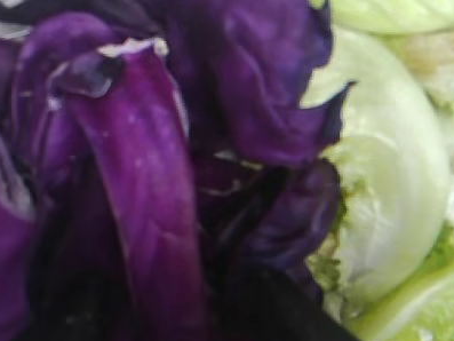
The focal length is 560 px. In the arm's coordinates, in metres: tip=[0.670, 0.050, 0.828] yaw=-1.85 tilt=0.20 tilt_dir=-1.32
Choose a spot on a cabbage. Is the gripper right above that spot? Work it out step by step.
Cabbage: at (154, 223)
Spot straight below the gripper: (181, 313)
Offset right in the image ≈ -0.007 m
Offset up in the image ≈ 0.023 m
Image right, in the arm's axes = (cos(yaw), sin(yaw)) = (cos(-1.85), sin(-1.85)) = (-0.276, -0.961)
Image up, in the arm's axes = (-sin(yaw), cos(yaw)) = (0.961, -0.276)
Move = offset right × image right + offset up × image up = -0.007 × (-0.276, -0.961) + 0.023 × (0.961, -0.276) = (0.024, 0.000) m
New position = tip + move = (0.670, 0.050) + (0.024, 0.000) = (0.694, 0.050) m
Length of the move = √(0.024² + 0.000²) = 0.024 m
Lined up (within 0.02 m)? 0.024 ≥ 0.02, so no
